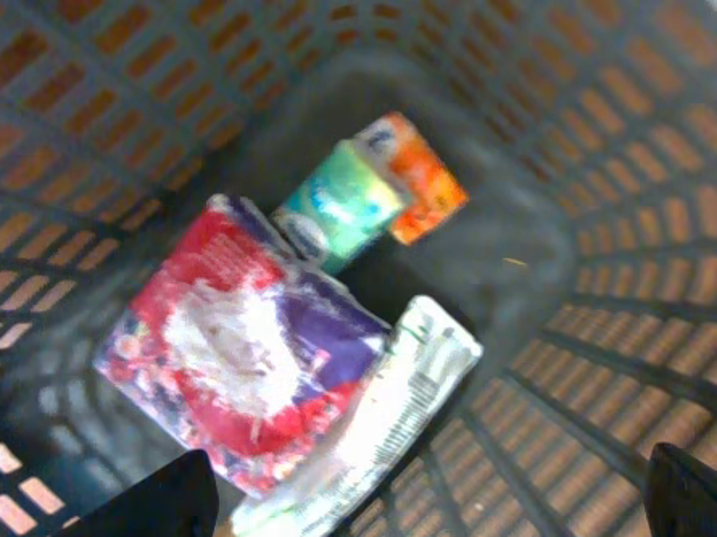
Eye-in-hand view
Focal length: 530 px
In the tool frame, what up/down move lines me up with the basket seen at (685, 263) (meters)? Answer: down by 0.024 meters
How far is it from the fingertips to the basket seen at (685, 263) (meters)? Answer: roughly 0.197 meters
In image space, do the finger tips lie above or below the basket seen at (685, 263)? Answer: below
